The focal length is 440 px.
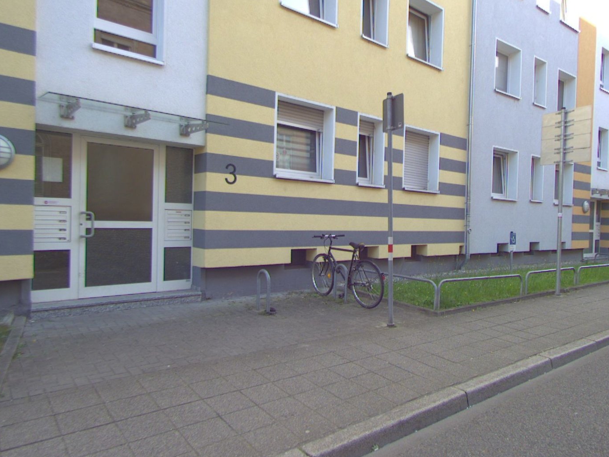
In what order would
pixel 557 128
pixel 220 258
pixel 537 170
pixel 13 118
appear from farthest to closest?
pixel 537 170, pixel 557 128, pixel 220 258, pixel 13 118

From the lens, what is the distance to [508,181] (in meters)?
12.1

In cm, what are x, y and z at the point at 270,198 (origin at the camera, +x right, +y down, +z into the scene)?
(-55, -48, 732)

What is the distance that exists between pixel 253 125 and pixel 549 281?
6.91 m

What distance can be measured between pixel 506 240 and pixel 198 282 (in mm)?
8558

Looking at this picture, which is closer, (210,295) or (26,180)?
(26,180)

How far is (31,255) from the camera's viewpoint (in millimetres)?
5833

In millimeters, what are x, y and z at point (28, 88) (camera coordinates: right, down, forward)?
(-3159, -1547, 5331)

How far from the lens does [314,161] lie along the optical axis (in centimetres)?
845

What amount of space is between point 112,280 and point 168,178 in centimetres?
161

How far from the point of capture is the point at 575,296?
7.77m

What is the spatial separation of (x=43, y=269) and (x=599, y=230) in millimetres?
17592

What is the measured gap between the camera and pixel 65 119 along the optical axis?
5.65 m

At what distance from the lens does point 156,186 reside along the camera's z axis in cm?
668

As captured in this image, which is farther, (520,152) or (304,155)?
(520,152)

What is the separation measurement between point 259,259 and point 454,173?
220 inches

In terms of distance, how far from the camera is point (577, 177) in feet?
44.9

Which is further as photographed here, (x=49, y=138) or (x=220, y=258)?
(x=220, y=258)

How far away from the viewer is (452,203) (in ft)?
33.8

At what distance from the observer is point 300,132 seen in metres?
8.22

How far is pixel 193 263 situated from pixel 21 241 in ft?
7.53

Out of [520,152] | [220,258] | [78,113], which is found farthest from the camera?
[520,152]

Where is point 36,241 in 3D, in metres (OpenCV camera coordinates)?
(-3.36, 0.15, 5.85)
